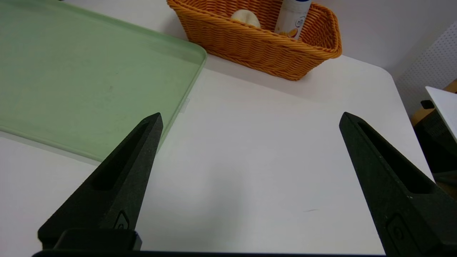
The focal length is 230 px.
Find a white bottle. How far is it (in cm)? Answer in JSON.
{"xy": [292, 18], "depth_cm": 41.4}
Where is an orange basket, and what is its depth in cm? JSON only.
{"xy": [273, 54], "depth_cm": 38.7}
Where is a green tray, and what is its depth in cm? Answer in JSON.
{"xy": [97, 72], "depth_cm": 34.4}
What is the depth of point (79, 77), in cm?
33.0
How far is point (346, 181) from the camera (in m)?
0.32
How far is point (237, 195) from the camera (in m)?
0.27
